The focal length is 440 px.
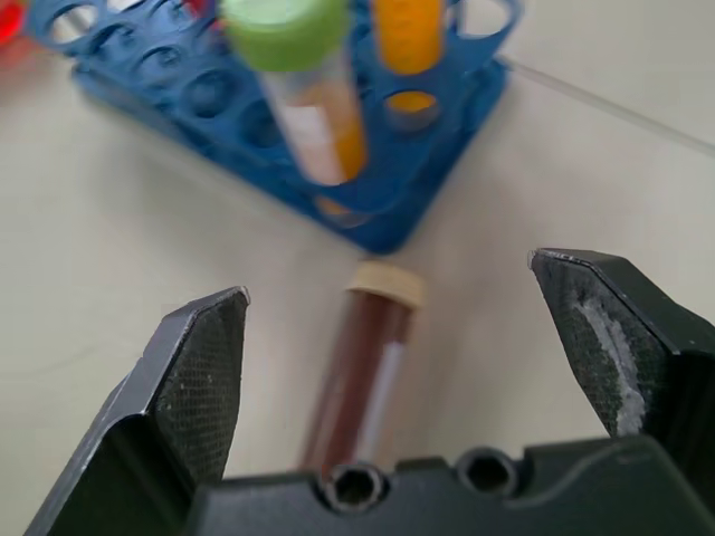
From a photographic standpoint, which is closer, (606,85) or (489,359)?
(489,359)

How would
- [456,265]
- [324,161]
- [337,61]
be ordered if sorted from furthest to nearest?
[456,265] → [324,161] → [337,61]

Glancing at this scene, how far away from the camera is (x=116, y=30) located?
228 millimetres

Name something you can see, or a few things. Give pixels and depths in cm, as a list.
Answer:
- brown tube (363, 370): 17.7 cm

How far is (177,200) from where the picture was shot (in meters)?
0.23

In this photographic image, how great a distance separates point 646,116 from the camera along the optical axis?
23.2cm

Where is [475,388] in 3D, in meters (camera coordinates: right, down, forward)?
(0.052, 0.051, 0.186)

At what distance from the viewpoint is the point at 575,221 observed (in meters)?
0.21

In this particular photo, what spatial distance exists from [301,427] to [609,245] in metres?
0.16

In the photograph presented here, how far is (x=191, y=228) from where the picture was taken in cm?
22.9

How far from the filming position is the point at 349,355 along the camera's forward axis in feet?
0.59

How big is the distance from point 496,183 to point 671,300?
0.16m

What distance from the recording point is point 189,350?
72 millimetres

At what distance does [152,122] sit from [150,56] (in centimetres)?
3.4

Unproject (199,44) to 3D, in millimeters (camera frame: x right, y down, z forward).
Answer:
(-76, -111, 218)

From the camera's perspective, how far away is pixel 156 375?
0.07 meters

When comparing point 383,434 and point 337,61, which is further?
point 383,434

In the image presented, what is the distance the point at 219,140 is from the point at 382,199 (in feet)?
0.26
